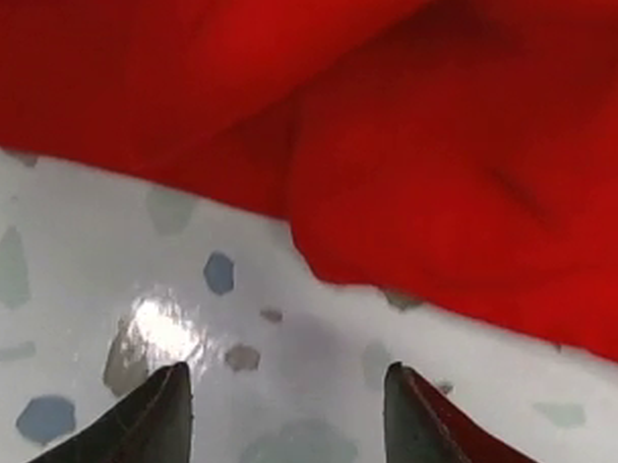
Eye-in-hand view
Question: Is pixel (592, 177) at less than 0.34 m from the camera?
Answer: yes

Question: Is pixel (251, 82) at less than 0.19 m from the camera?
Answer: yes

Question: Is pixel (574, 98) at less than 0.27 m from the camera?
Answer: yes

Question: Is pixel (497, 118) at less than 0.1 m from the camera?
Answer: no

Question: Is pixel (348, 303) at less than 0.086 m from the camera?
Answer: no

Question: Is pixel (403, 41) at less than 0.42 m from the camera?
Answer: yes

